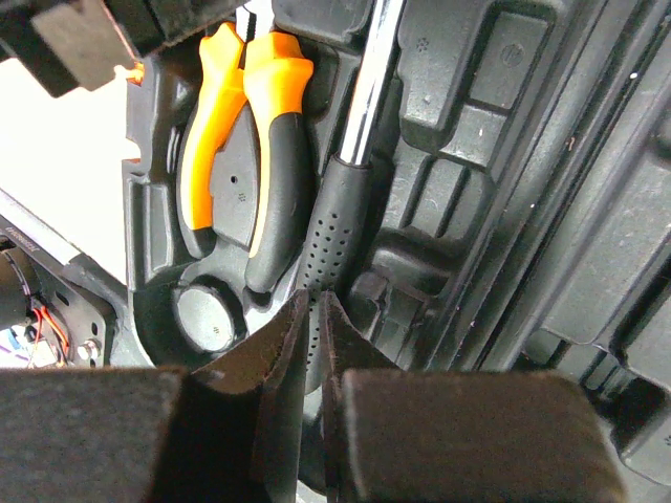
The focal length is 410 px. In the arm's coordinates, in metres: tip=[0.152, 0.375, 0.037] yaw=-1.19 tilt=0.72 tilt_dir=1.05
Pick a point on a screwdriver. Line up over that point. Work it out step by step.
Screwdriver: at (341, 204)
Going straight down, the gripper lands at: (314, 302)
Offset right in the image ~ 0.013 m
Offset up in the image ~ 0.038 m
Image right, in the arm's axes = (cos(yaw), sin(yaw)) = (cos(-1.19), sin(-1.19)) = (0.372, -0.928)
Image up, in the arm's axes = (-sin(yaw), cos(yaw)) = (0.928, 0.372)
Move = offset right * image right + offset up * image up = 0.013 * (0.372, -0.928) + 0.038 * (0.928, 0.372) = (0.040, 0.002) m
Target = tip + move = (0.152, 0.375) + (0.040, 0.002) = (0.192, 0.377) m
Distance to move = sqrt(0.040**2 + 0.002**2) = 0.040 m
Lined up already (within 0.02 m)? 0.040 >= 0.02, so no
